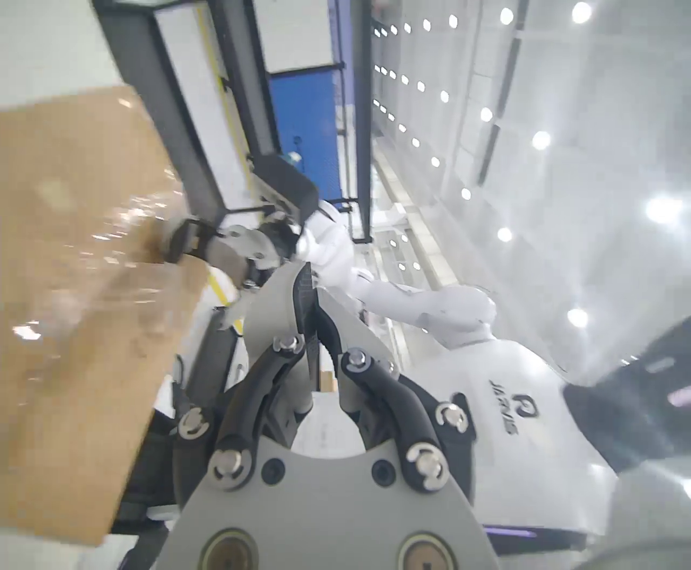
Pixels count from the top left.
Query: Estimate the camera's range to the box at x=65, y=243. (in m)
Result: 0.16
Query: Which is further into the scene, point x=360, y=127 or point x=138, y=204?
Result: point x=360, y=127
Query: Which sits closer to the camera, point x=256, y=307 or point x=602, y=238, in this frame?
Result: point x=256, y=307
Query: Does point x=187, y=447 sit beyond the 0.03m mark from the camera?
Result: Yes.
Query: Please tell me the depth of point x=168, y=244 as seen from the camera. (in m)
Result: 0.26
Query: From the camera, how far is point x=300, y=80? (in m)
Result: 2.34
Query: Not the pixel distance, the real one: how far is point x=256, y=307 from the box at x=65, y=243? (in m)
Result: 0.16
